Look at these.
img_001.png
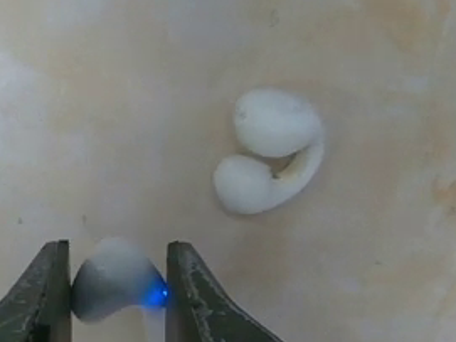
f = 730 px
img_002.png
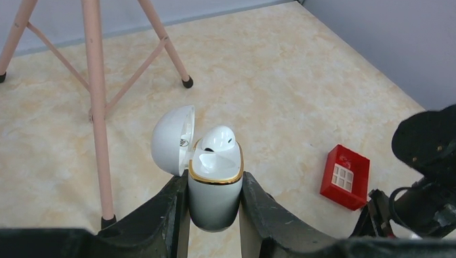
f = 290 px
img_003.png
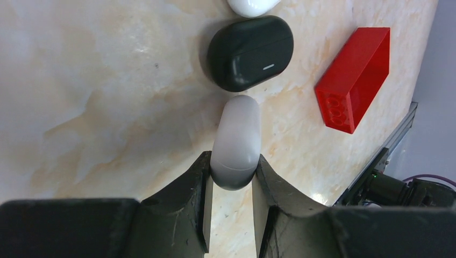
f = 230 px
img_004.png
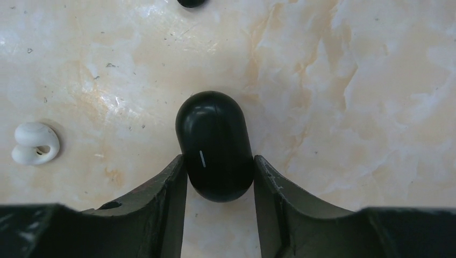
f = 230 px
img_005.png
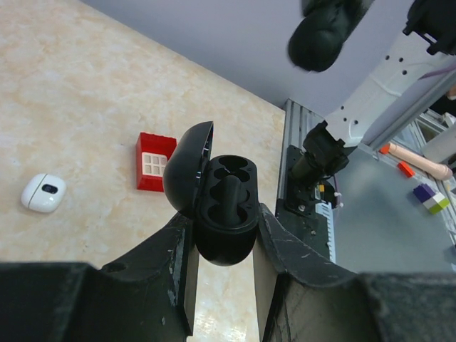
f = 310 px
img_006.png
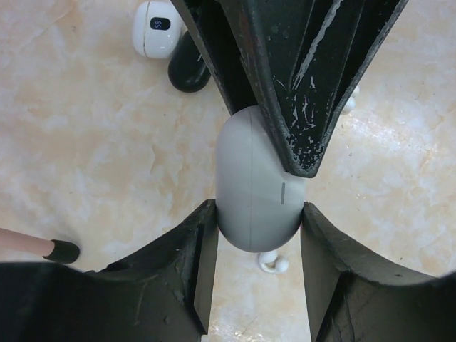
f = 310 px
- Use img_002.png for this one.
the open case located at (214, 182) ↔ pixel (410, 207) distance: 31.0 centimeters
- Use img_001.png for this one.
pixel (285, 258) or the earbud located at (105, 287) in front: the earbud located at (105, 287)
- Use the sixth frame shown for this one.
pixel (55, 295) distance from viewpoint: 3.8 centimeters
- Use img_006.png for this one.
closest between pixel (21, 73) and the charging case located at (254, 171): the charging case located at (254, 171)
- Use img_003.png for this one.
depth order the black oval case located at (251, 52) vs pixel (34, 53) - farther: the black oval case located at (251, 52)
